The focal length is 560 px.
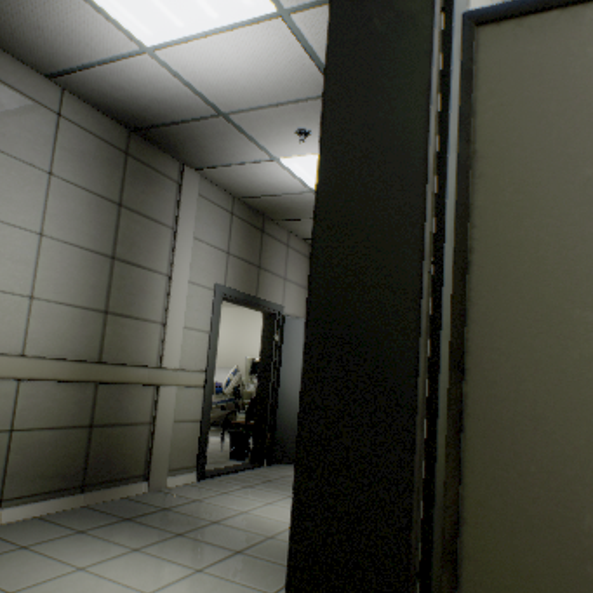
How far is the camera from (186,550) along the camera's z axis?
147 inches

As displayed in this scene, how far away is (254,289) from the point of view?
7204 millimetres

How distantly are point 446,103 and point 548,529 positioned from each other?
2.40 ft

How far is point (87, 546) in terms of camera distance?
352cm

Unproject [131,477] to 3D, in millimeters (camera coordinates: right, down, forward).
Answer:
(-1555, 1671, 5028)

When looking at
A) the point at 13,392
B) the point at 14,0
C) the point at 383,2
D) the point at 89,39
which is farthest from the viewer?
the point at 13,392

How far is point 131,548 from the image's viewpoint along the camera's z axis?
361 cm

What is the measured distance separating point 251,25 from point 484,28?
100 inches

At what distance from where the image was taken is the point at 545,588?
947 mm

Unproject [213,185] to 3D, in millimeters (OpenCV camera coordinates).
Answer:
(-983, -1275, 6234)

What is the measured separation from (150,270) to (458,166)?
4.48m

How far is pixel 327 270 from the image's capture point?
3.33 feet

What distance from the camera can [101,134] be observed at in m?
4.58

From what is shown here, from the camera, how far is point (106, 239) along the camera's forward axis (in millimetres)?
4664

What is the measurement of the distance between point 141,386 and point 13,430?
57.3 inches

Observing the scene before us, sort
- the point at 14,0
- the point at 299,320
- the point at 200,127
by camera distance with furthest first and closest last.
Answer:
the point at 299,320 → the point at 200,127 → the point at 14,0

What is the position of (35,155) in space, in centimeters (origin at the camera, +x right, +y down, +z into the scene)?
(-198, -107, 394)

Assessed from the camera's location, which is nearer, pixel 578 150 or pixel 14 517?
pixel 578 150

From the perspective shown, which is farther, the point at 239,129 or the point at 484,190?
the point at 239,129

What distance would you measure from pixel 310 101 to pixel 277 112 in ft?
1.04

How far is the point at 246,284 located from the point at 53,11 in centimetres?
419

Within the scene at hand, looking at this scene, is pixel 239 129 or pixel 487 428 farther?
pixel 239 129

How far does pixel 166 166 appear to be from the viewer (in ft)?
17.8
